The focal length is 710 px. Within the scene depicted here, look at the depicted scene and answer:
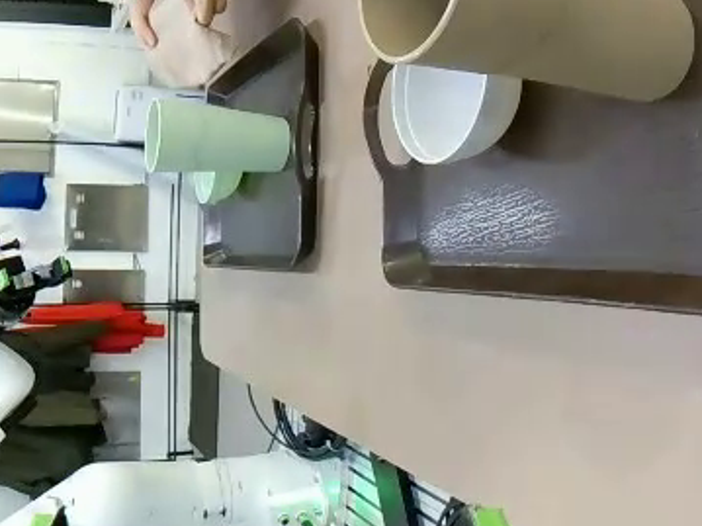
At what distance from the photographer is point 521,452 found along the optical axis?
460mm

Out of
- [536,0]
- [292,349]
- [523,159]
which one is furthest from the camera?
[292,349]

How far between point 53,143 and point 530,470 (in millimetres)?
4242

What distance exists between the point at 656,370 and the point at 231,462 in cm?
78.6

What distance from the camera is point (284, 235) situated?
82.9 cm

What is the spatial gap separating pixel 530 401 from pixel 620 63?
0.231 meters

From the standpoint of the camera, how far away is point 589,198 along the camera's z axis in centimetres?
40.7

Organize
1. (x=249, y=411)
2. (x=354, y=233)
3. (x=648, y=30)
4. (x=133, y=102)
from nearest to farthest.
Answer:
(x=648, y=30)
(x=354, y=233)
(x=249, y=411)
(x=133, y=102)

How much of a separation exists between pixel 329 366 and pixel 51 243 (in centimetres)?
383.7

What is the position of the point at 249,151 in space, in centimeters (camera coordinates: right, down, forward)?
(-11.4, -12.8, 79.9)

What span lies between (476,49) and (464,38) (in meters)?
0.012

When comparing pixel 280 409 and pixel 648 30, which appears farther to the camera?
pixel 280 409

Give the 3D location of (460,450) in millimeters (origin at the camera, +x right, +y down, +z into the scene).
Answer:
(85, 140, 519)

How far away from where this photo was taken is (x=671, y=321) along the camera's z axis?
35.4 cm

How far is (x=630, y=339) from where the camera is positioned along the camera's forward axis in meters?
0.380

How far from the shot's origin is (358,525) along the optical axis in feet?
3.092

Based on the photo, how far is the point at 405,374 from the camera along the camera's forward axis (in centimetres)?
59.4

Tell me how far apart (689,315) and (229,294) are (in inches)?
30.17

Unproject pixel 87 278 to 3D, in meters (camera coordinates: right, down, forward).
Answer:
(-1.627, 0.082, 4.179)

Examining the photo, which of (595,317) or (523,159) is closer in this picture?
(595,317)

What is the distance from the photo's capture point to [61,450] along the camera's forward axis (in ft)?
12.678

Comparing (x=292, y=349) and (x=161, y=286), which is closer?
(x=292, y=349)

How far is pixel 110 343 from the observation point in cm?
405.6
